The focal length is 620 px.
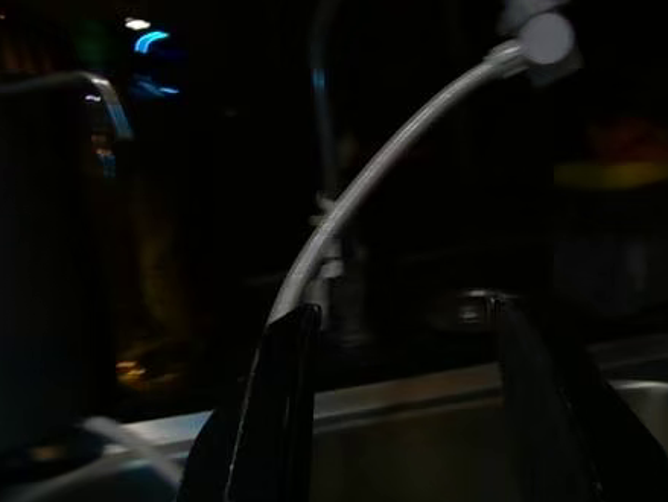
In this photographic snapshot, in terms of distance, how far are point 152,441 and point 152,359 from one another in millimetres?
62

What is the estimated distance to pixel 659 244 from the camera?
1.485ft

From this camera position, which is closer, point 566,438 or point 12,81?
point 566,438

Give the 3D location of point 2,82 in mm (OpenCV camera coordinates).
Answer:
(-196, -100, 362)

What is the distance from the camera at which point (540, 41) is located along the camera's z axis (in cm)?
32.9

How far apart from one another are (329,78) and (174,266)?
18.5 cm

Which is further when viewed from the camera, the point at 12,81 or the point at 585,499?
the point at 12,81

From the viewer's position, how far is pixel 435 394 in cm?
43.1

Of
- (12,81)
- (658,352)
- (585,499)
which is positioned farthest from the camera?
(658,352)

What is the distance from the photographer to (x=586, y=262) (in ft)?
1.552

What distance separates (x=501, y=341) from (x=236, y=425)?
0.048 m

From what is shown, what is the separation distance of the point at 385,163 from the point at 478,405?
187 mm

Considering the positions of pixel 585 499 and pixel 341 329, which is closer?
pixel 585 499

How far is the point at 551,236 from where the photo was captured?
0.494 metres

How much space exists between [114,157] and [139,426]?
0.188 m

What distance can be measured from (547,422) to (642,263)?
1.412 feet

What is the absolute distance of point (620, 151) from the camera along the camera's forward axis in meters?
0.446

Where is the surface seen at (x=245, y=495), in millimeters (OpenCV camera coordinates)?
(-9, 26, 66)

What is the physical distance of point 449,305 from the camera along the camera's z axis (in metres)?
0.491

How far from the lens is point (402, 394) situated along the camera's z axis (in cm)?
43.5

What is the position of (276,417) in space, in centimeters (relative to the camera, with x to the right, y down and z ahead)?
(-0.7, 2.0, 7.7)

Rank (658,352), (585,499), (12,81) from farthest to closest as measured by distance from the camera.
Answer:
1. (658,352)
2. (12,81)
3. (585,499)

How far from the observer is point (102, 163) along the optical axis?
0.421m
